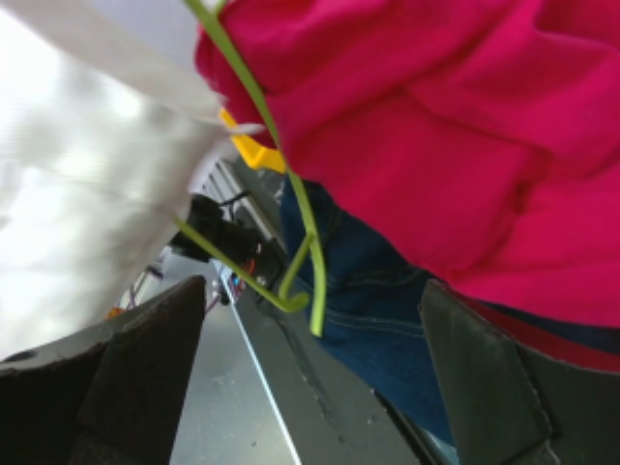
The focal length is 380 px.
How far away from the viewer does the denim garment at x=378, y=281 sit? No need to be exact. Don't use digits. Two hundred seventy-three millimetres
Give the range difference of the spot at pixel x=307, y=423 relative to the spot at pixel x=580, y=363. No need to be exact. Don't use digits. Three hundred forty-two millimetres
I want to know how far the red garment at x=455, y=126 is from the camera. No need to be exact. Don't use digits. One hundred ninety-eight millimetres
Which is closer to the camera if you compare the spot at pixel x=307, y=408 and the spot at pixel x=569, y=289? The spot at pixel x=569, y=289
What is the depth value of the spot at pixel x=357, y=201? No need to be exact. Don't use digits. Two hundred twenty-one millimetres
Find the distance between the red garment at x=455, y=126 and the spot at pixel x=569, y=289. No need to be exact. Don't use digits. Ninety-nine millimetres
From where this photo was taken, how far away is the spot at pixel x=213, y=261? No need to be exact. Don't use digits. Six hundred ninety-six millimetres
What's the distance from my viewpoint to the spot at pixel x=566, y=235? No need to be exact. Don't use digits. One hundred ninety-five millimetres
